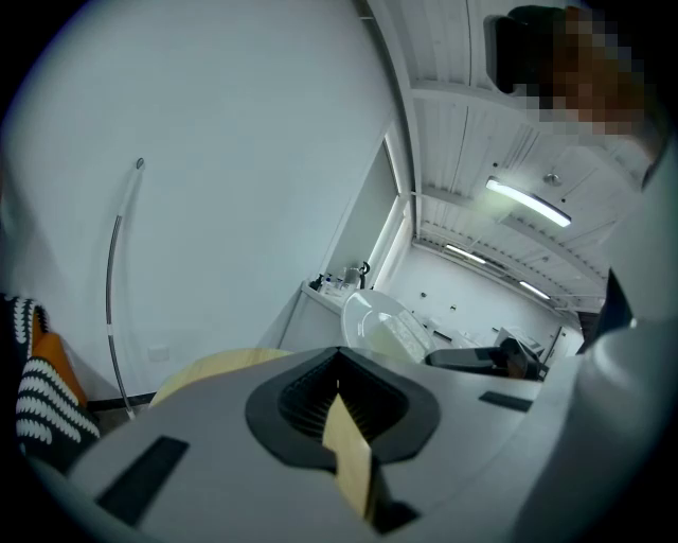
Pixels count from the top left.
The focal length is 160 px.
Question: From where this photo was taken, how far away is the point at x=287, y=203 in metres?
Answer: around 0.76 meters

Question: Work out whether the point at x=438, y=241 or the point at x=308, y=213 is the more distant one.
Answer: the point at x=438, y=241

Question: depth check: the point at x=325, y=254 beyond the point at x=369, y=200?
Answer: nope

Question: Measure the straight-line distance from the point at x=438, y=241 to the point at x=287, y=203. I need it in metres.
Answer: around 4.62 meters

Question: Find how much deeper the point at x=391, y=243 is than the point at x=359, y=156 in this image. I need it in metres.
Answer: around 2.01 meters

